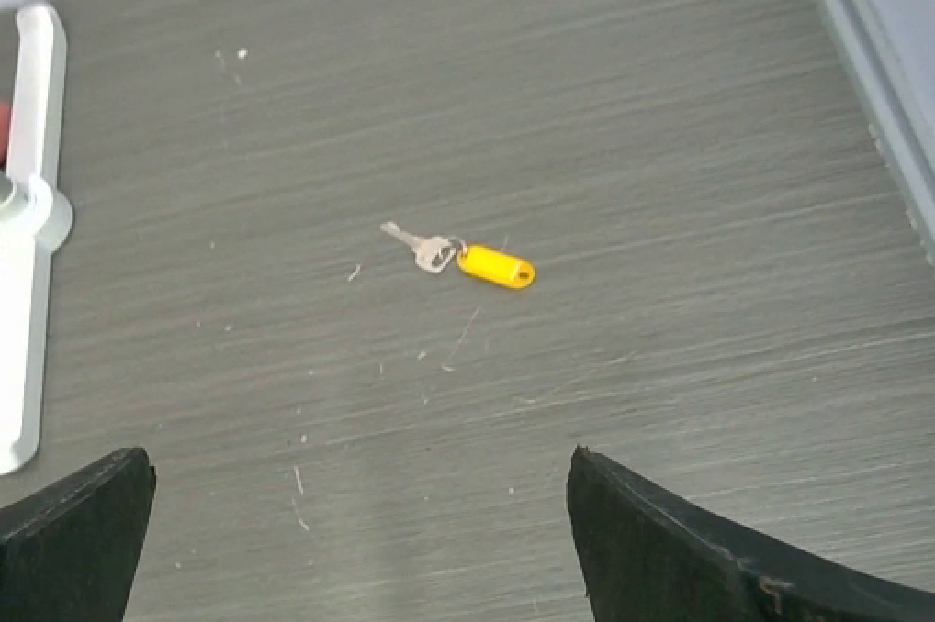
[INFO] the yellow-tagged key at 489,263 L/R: right
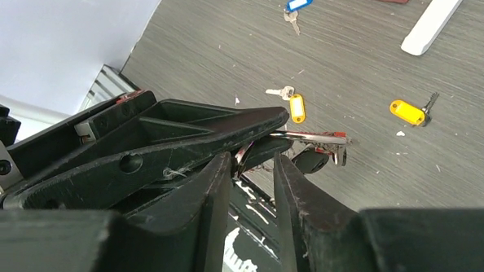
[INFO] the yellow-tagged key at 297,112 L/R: right
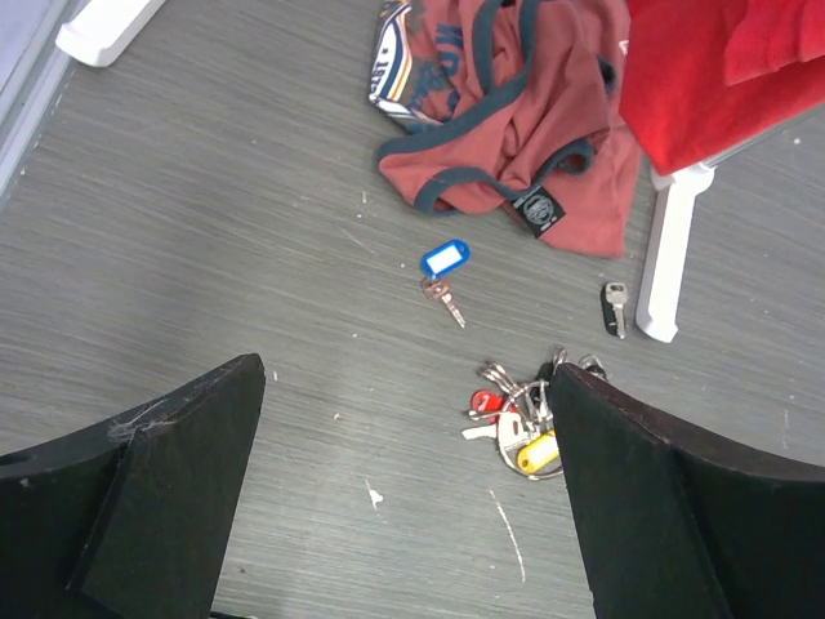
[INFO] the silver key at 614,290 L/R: right
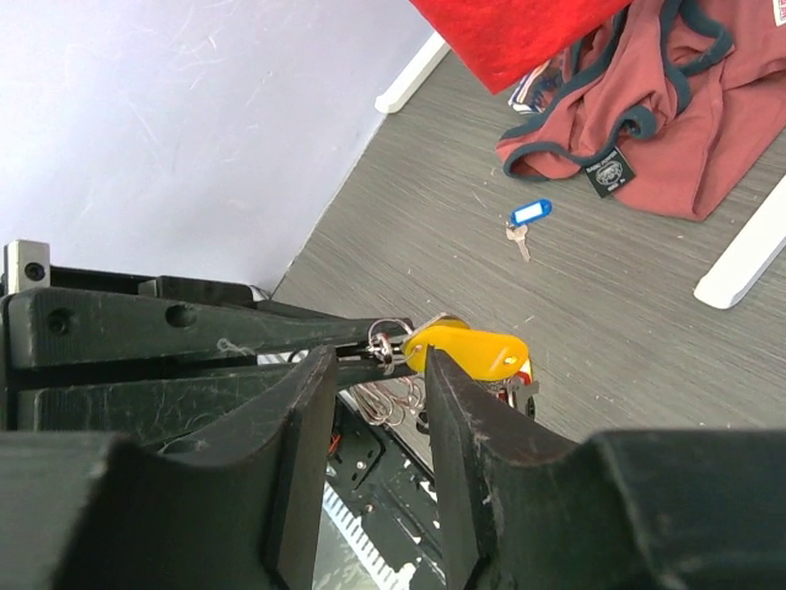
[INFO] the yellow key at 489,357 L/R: right
